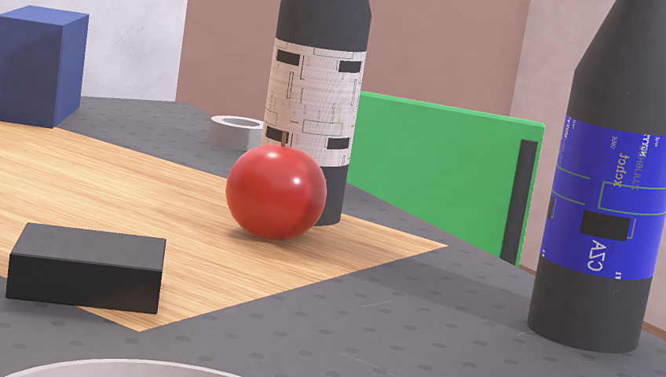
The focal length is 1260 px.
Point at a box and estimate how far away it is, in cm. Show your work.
Location: (86, 268)
Edge pixels: (9, 259), (161, 276)
Size in pixels = √((161 - 9)² + (276 - 259)²) = 153 px
Physical size ≈ 7.1 cm
Depth = focal length × physical size / size in pixels = 1260 × 7.1 / 153 = 58.5 cm
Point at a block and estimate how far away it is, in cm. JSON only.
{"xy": [41, 64], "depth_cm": 98.9}
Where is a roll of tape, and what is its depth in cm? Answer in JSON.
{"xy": [236, 132], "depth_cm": 102.7}
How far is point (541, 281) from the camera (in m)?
0.661
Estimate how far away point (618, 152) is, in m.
0.626
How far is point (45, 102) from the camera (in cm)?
99.6
